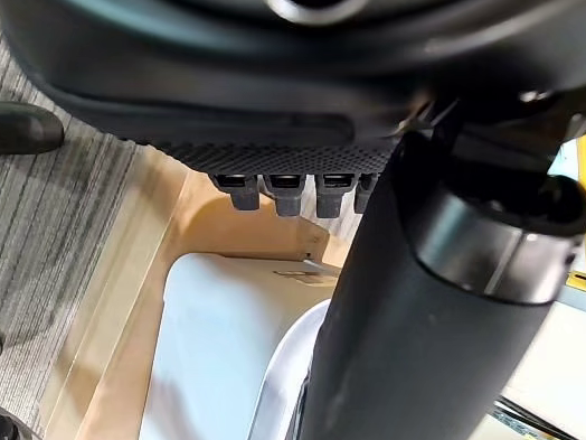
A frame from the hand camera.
[request] Less than 100 cm from the camera: is that where point (x=161, y=403) is?
[reply] yep
[request] Along the viewing direction, how far away is point (x=333, y=355), in centimeters?
[reply] 7.8
[request] Which one is farther, camera-wise: point (x=128, y=137) or point (x=158, y=180)?
[reply] point (x=158, y=180)
[request] Give me the range from the camera to point (x=400, y=370). I need it in centimeters.
[reply] 6.7
[request] checking depth order, point (x=48, y=146) or point (x=71, y=49) nearer the camera?
[reply] point (x=71, y=49)
